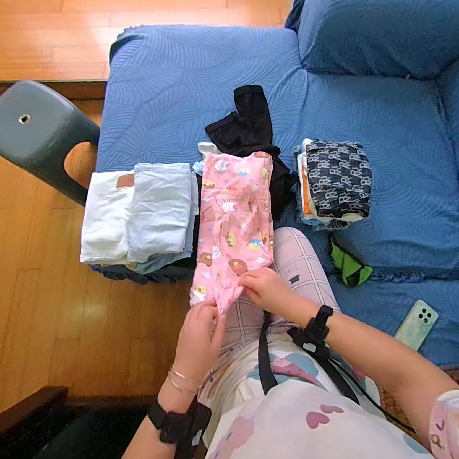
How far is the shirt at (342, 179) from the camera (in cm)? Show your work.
Opposite edges: (338, 142), (338, 218)
Physical span ≈ 21.7 cm
Span in the image = 218 - 142 = 76 px
Focal length ≈ 220 px
Depth = focal length * physical span / span in the image = 220 * 21.7 / 76 = 62.8 cm
